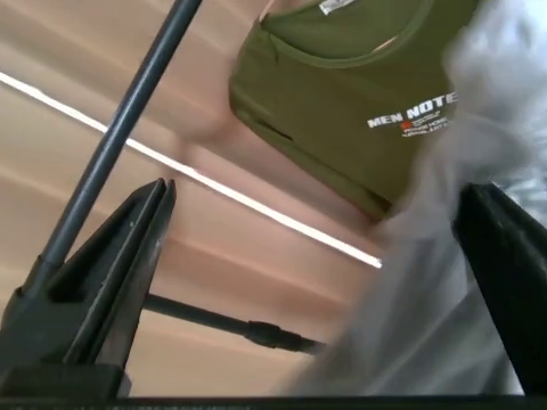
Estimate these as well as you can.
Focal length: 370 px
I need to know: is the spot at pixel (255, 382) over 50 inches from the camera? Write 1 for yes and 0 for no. 0
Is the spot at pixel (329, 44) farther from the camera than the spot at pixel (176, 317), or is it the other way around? The spot at pixel (176, 317)
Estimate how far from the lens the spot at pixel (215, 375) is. About 27.5 inches
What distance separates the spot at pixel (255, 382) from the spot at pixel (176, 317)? About 10.4 inches
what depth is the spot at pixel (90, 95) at About 18.6 inches
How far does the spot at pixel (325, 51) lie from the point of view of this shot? About 19.6 inches
